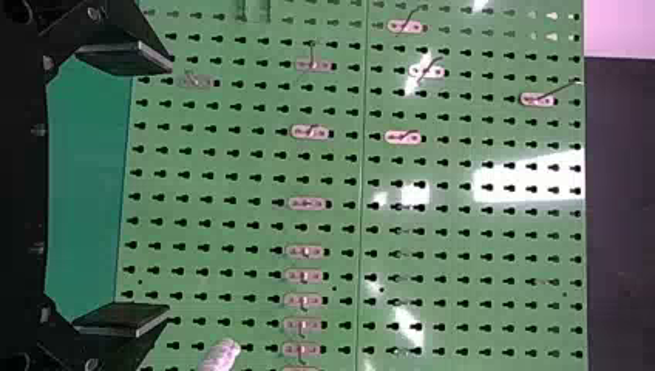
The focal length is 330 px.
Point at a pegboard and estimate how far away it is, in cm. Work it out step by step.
Position in the image: (447, 231)
Opposite edges: (125, 185), (583, 185)
Size in the image = 583 - 125 = 458 px
Physical size ~ 98.5 cm
Distance from the camera = focal length * physical size / size in the image = 330 * 98.5 / 458 = 71.0 cm
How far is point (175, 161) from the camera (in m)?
0.70
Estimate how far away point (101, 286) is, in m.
0.63
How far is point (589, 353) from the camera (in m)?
0.77
